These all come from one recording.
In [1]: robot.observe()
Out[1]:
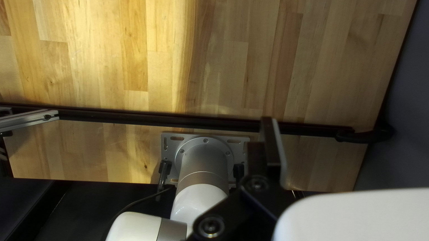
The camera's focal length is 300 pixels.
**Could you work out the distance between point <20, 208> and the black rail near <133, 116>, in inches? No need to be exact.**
23

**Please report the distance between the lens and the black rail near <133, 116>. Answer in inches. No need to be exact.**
23

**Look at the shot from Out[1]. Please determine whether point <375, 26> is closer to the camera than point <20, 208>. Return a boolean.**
True

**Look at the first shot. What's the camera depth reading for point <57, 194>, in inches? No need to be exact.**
39

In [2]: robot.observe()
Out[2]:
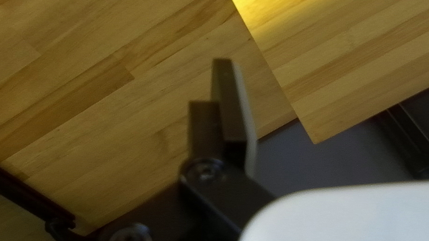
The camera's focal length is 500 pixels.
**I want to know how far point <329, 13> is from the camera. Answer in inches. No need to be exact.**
13

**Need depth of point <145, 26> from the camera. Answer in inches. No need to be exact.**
21

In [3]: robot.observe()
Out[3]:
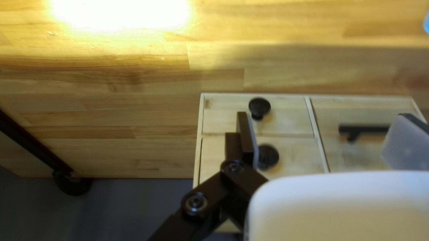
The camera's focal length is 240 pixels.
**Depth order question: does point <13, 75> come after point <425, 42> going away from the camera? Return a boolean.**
True

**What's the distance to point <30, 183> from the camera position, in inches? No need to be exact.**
27

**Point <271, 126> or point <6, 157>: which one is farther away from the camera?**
point <6, 157>

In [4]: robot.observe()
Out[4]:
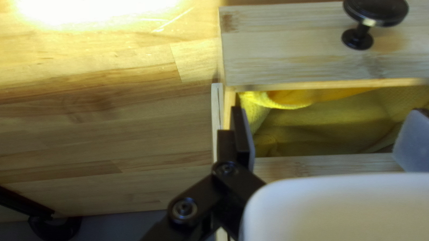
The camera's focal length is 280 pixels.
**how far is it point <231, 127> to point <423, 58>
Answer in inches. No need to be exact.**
4

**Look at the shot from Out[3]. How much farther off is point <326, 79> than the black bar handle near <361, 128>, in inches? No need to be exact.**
2

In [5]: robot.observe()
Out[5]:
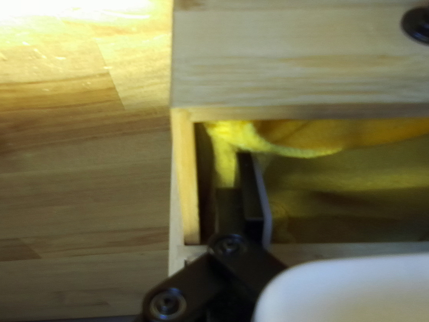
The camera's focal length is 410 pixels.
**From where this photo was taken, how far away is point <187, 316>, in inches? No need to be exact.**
4

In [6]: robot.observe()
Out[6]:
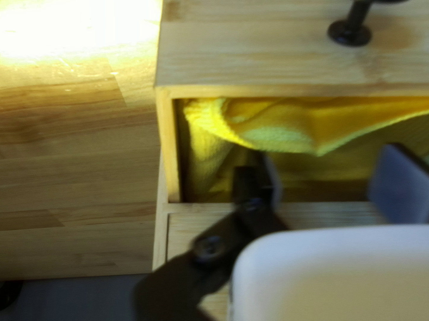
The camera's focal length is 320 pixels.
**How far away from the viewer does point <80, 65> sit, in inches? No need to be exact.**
8

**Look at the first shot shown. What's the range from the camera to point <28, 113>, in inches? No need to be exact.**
22

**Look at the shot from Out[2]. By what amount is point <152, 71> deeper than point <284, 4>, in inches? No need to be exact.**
10

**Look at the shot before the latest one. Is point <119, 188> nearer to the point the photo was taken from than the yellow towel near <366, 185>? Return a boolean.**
False

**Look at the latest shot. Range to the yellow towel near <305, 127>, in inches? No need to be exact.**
5

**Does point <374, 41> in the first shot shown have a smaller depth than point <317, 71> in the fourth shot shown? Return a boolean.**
False

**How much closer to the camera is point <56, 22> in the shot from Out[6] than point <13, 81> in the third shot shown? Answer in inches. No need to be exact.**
8

